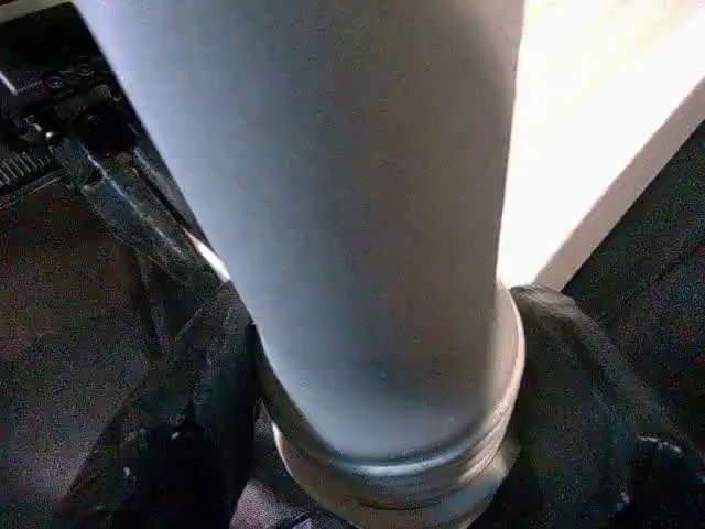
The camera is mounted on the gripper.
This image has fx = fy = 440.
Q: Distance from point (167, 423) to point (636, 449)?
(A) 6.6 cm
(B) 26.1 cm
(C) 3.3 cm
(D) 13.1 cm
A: A
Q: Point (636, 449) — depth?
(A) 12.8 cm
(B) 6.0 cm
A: B
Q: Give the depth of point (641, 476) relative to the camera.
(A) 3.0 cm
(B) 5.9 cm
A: B
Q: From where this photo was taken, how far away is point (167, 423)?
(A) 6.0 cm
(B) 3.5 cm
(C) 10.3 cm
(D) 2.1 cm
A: A
